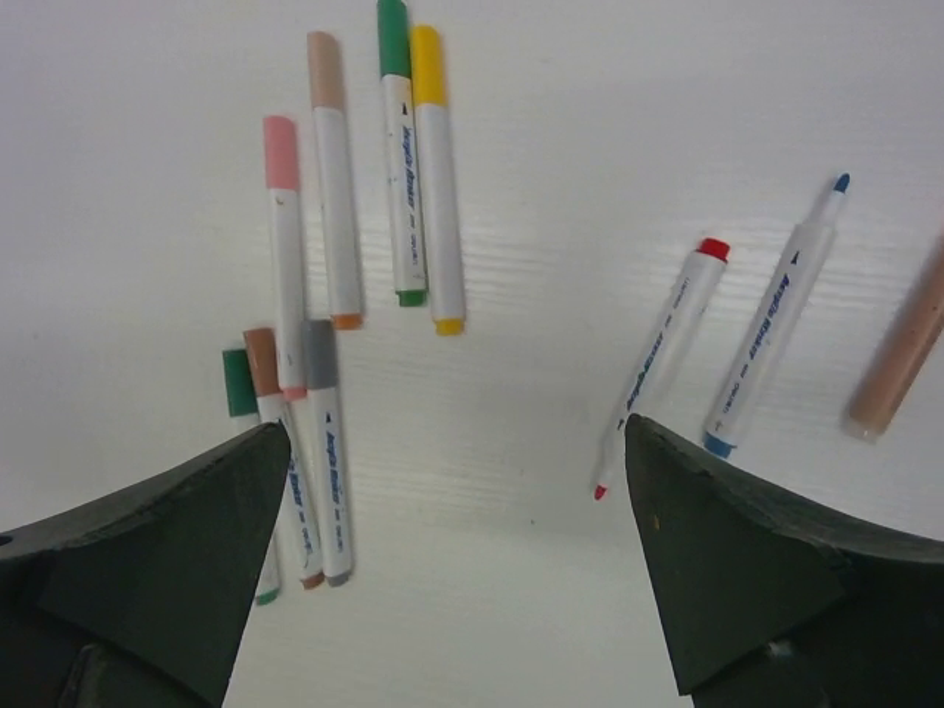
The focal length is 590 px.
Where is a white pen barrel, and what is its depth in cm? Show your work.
Pixel: (437, 173)
Edge pixels: (431, 104), (449, 319)
Size in the image = √((449 - 431)² + (319 - 104)²) = 216 px
Actual size ≈ 8.6 cm
Depth = focal length · actual size / size in the image = 590 · 8.6 / 216 = 23.5 cm
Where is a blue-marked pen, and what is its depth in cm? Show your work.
Pixel: (804, 254)
Edge pixels: (760, 305), (796, 321)
Size in the image = √((796 - 760)² + (321 - 305)²) = 39 px
Actual size ≈ 1.4 cm
Depth = focal length · actual size / size in the image = 590 · 1.4 / 39 = 21.2 cm
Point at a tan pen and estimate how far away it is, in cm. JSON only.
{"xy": [912, 335], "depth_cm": 20.8}
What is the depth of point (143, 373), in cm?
27.9
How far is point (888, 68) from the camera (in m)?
0.203
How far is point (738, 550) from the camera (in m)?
0.085
